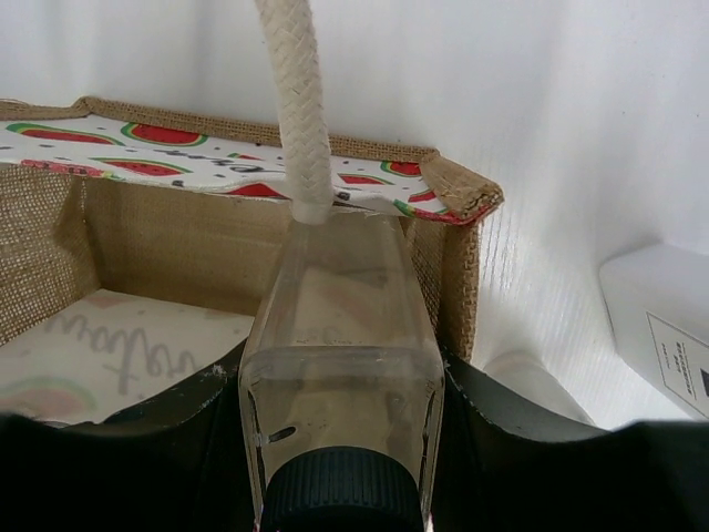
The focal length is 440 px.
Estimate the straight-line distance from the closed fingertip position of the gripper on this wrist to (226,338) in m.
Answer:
0.115

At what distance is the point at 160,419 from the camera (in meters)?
0.071

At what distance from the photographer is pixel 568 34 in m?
0.237

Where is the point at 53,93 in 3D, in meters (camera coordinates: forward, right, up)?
(0.251, -0.176, 0.103)

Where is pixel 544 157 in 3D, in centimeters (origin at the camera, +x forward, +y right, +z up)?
(25.4, 11.2, 6.6)

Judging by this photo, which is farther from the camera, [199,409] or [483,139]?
[483,139]

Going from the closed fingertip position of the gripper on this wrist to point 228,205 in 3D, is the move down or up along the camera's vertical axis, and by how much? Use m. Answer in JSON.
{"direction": "up", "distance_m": 0.059}

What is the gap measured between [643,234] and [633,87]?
0.285 feet

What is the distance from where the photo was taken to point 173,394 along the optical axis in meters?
0.086

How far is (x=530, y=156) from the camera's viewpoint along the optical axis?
0.254 metres

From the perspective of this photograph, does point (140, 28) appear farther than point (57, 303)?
Yes

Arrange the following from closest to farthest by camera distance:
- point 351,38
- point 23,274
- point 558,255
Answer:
point 23,274 < point 351,38 < point 558,255

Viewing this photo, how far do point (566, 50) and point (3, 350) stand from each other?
1.049 feet

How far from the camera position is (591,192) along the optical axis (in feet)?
0.849

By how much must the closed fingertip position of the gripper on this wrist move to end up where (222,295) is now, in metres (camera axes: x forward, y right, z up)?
(0.125, -0.080, 0.004)

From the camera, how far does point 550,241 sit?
0.268 m

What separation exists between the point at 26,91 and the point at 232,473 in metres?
0.277

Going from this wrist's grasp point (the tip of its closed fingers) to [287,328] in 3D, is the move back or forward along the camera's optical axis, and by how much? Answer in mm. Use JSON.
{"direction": "back", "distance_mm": 42}

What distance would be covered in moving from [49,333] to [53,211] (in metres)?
0.059

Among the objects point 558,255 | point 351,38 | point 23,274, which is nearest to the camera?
point 23,274

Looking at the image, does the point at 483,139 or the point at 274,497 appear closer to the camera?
the point at 274,497

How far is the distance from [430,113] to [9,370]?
24.2 centimetres

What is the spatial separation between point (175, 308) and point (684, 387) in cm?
27.2

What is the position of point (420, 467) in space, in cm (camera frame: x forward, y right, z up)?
(9.9, 1.5, -4.5)

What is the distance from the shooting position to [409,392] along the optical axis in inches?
3.78

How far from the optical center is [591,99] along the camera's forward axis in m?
0.245

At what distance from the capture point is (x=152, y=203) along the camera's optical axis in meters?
0.262
